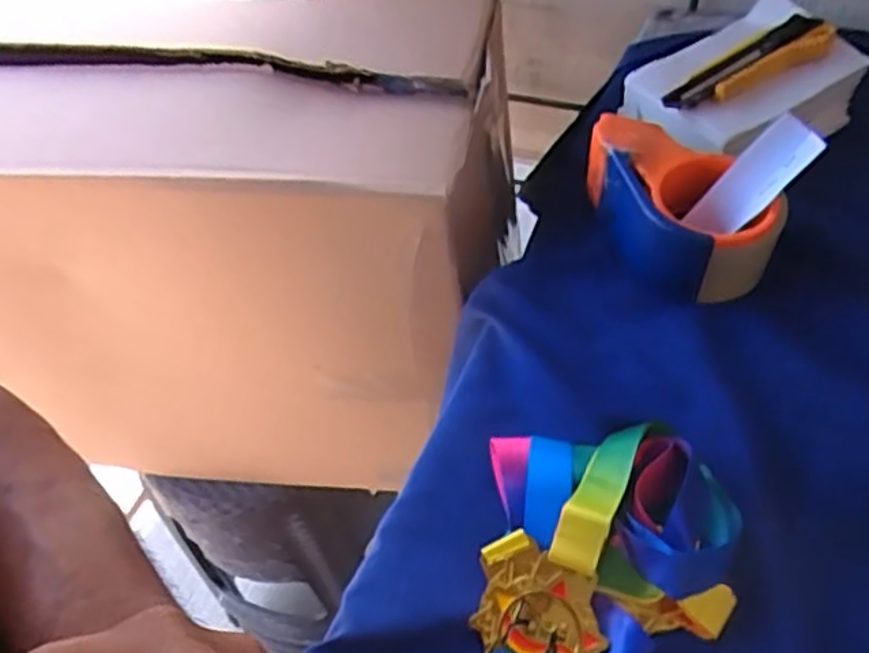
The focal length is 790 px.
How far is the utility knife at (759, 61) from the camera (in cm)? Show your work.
Edges: (665, 107), (830, 24)
Actual size across the line of sight: about 13.8 cm
Apparent size = sqrt((830 - 665)^2 + (107 - 24)^2) = 185 px
Depth = focal length * actual size / apparent size = 790 * 13.8 / 185 = 58.9 cm
